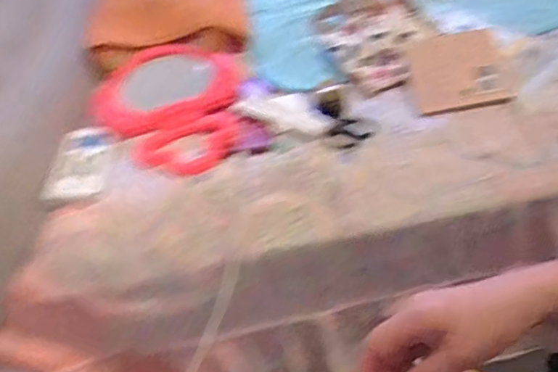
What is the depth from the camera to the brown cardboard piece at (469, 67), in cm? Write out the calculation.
Opposite edges: (408, 84), (513, 65)
Physical size across the line of sight: about 14.1 cm
Apparent size = sqrt((513 - 408)^2 + (84 - 65)^2) = 107 px
Focal length: about 540 px
Depth = focal length * physical size / apparent size = 540 * 14.1 / 107 = 71.2 cm
